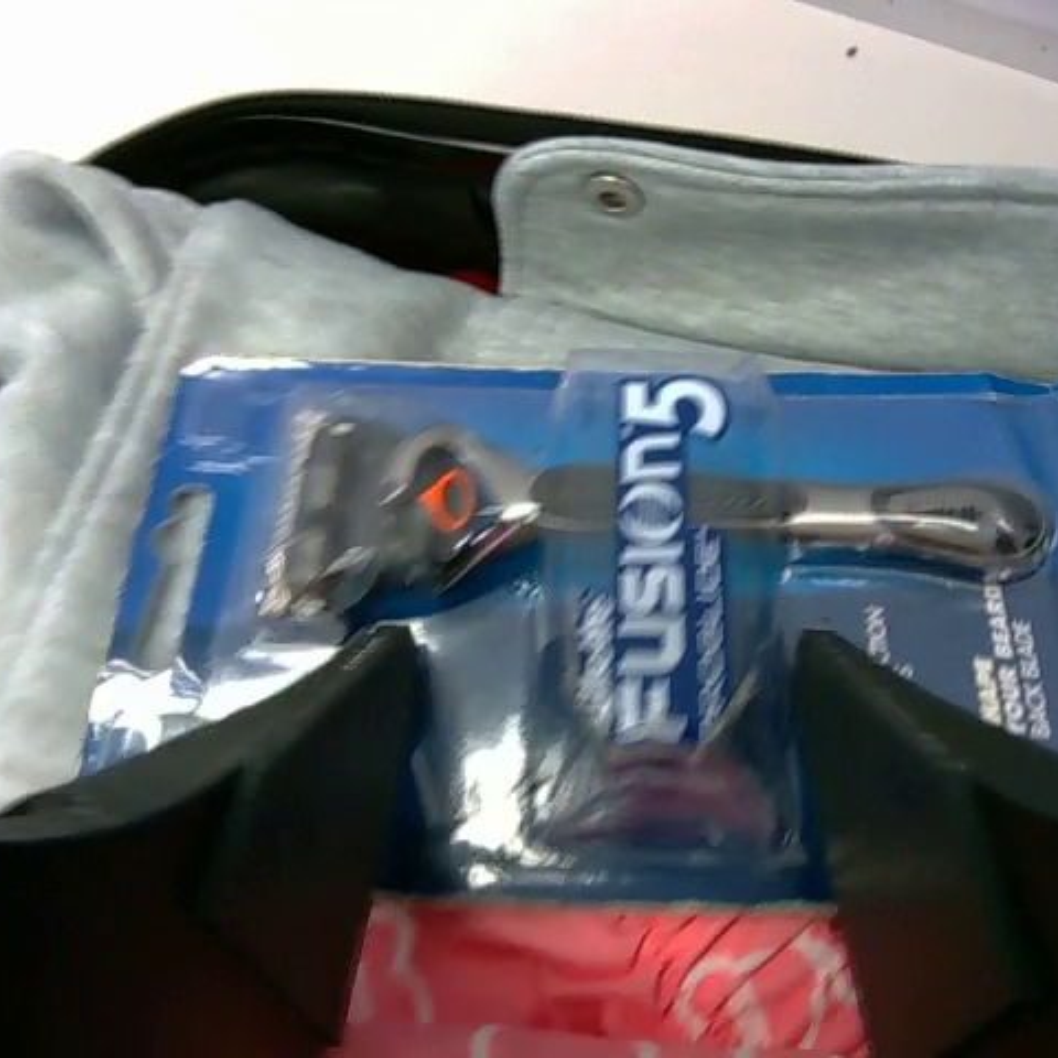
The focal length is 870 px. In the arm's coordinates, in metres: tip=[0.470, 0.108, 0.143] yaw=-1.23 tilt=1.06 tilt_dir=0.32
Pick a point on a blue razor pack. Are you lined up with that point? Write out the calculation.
Blue razor pack: at (655, 552)
Where the gripper would land if lowered straight down: (600, 647)
Gap right in the image: about 0.008 m
Gap up in the image: about 0.012 m
Image right, in the arm's axes = (cos(yaw), sin(yaw)) = (cos(-1.23), sin(-1.23)) = (0.334, -0.942)
Image up, in the arm's axes = (-sin(yaw), cos(yaw)) = (0.942, 0.334)
Move = gap right * image right + gap up * image up = 0.008 * (0.334, -0.942) + 0.012 * (0.942, 0.334) = (0.014, -0.004) m
New position = tip + move = (0.470, 0.108) + (0.014, -0.004) = (0.484, 0.104) m
Length of the move = sqrt(0.014^2 + (-0.004)^2) = 0.015 m
Lined up (within 0.02 m)? 0.015 < 0.02, so yes
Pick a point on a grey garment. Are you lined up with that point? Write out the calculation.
Grey garment: at (849, 265)
Where the gripper would land if lowered straight down: (600, 647)
Gap right in the image: about 0.058 m
Gap up in the image: about 0.089 m
Image right, in the arm's axes = (cos(yaw), sin(yaw)) = (cos(-1.23), sin(-1.23)) = (0.334, -0.942)
Image up, in the arm's axes = (-sin(yaw), cos(yaw)) = (0.942, 0.334)
Move = gap right * image right + gap up * image up = 0.058 * (0.334, -0.942) + 0.089 * (0.942, 0.334) = (0.103, -0.025) m
New position = tip + move = (0.470, 0.108) + (0.103, -0.025) = (0.573, 0.083) m
Length of the move = sqrt(0.103^2 + (-0.025)^2) = 0.106 m
Lined up (within 0.02 m)? 0.106 >= 0.02, so no
